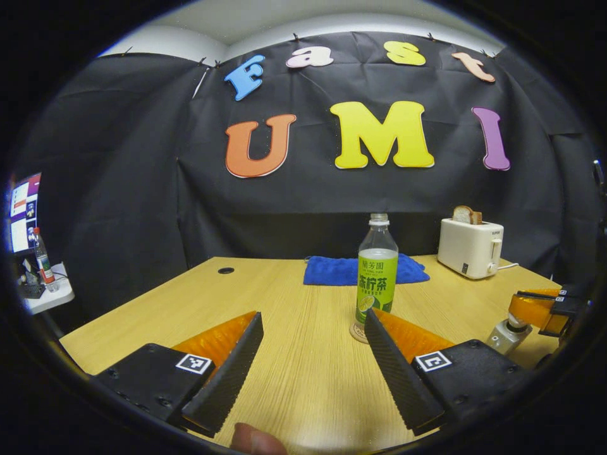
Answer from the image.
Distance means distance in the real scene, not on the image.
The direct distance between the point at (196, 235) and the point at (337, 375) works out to 0.80 metres.
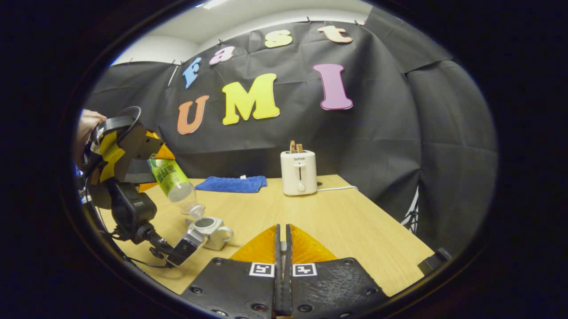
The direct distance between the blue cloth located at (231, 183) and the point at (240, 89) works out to 0.61 metres.
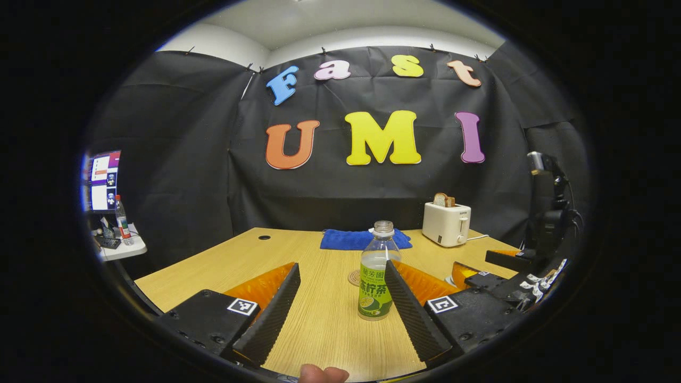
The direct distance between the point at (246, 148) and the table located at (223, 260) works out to 0.70 metres.
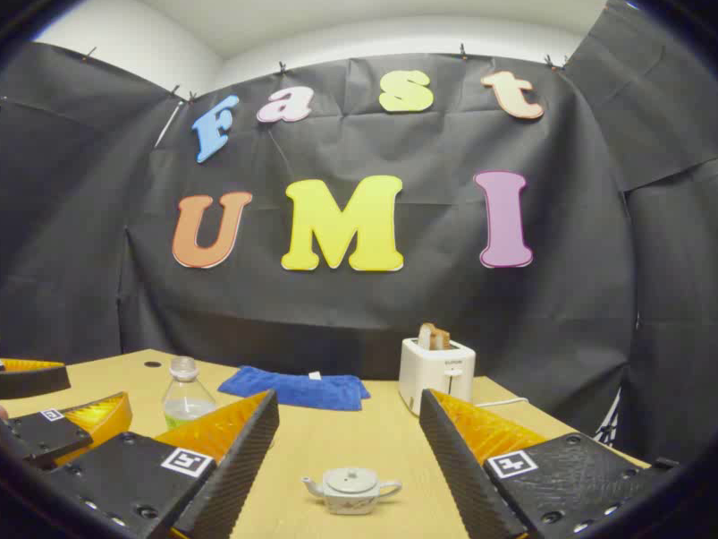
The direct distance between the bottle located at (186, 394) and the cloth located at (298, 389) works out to 0.46 metres.
